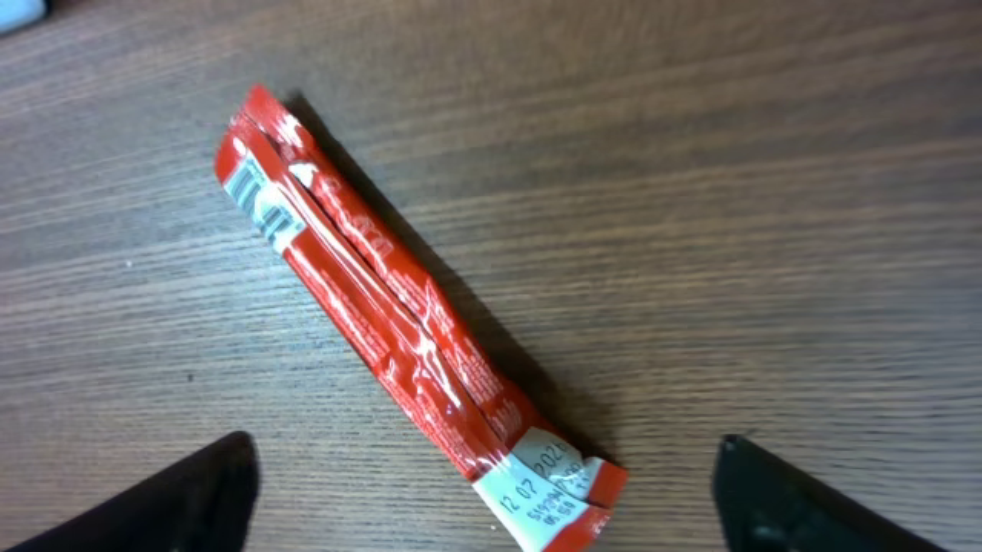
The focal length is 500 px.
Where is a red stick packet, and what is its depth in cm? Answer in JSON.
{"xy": [547, 489], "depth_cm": 12.2}
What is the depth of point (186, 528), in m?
0.07
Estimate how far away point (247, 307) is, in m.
0.16
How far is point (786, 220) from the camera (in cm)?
11.8
